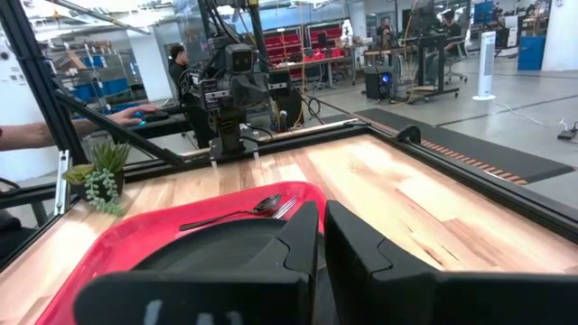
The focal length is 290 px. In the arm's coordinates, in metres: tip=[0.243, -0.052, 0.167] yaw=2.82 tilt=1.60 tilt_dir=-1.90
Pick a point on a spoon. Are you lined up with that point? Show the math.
Spoon: at (265, 206)
Spot straight below the gripper: below the picture
Offset right in the picture ~ -0.078 m
Offset up in the picture ~ 0.329 m
Picture right, in the arm's axes = (cos(yaw), sin(yaw)) = (cos(2.82), sin(2.82)) = (-0.949, 0.316)
Picture up, in the arm's axes = (-sin(yaw), cos(yaw)) = (-0.316, -0.949)
Move = offset right * picture right + offset up * picture up = -0.078 * (-0.949, 0.316) + 0.329 * (-0.316, -0.949) = (-0.030, -0.337) m
Target = tip + move = (0.243, -0.052) + (-0.030, -0.337) = (0.213, -0.389) m
Distance to move = sqrt((-0.030)**2 + (-0.337)**2) = 0.338 m
Lined up (within 0.02 m)? 0.338 >= 0.02, so no
